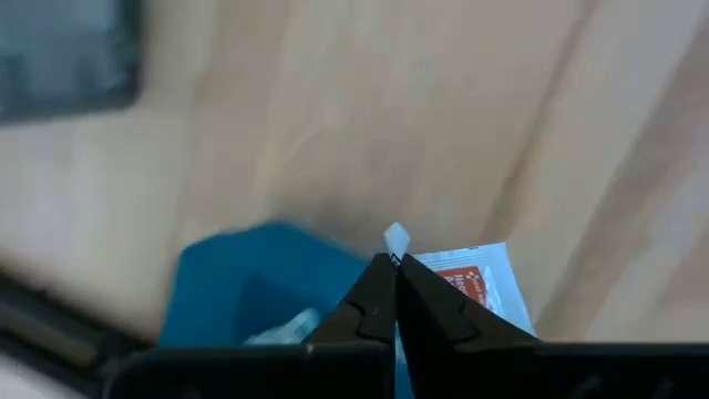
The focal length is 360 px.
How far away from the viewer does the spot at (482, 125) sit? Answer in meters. 0.184 m
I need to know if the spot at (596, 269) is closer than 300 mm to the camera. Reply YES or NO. YES
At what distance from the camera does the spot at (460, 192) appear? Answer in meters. 0.196 m
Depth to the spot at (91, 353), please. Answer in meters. 0.284 m
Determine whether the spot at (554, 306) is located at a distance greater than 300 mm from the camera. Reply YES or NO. NO
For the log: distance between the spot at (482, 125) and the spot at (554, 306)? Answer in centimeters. 10.9 cm
